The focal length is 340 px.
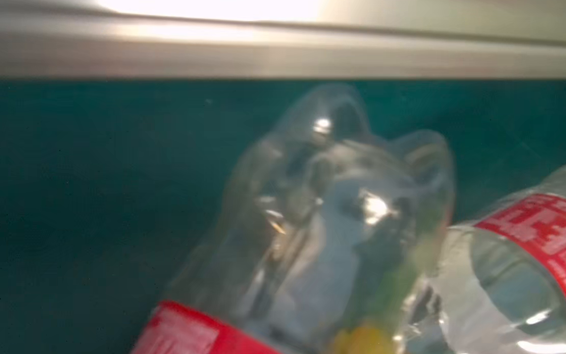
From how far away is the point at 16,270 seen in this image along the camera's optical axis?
0.090 meters

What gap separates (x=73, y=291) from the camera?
95 mm

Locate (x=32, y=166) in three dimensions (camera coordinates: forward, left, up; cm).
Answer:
(10.1, 7.8, 0.3)

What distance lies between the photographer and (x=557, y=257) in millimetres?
113

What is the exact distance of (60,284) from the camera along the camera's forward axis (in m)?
0.094

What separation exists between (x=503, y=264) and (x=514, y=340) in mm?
22

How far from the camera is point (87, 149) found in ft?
0.362

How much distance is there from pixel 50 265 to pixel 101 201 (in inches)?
0.95

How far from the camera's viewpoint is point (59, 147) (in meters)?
0.106

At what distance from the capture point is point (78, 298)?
0.095 meters

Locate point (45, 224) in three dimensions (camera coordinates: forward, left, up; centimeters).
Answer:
(9.8, 7.3, -1.3)

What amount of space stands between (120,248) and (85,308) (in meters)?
0.020

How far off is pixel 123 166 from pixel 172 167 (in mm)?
16

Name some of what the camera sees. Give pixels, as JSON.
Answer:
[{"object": "metal rail", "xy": [241, 46]}]

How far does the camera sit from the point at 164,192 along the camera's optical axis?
0.117 metres
